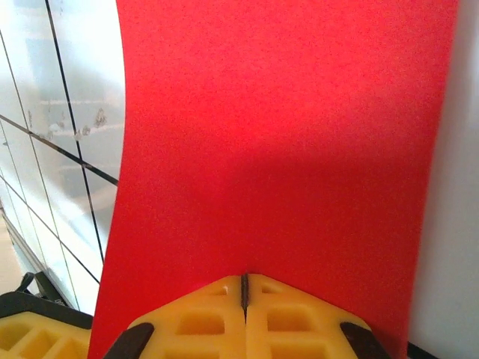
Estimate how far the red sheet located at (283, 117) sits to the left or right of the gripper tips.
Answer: 0.8 cm right
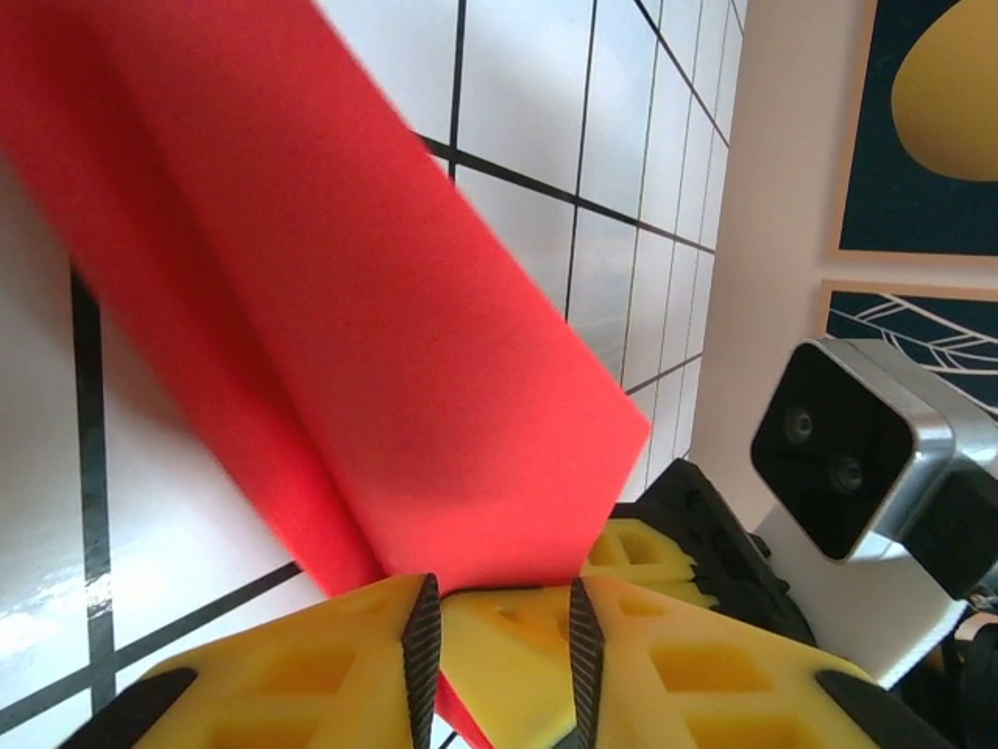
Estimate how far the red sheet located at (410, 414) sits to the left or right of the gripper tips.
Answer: 1.5 cm left
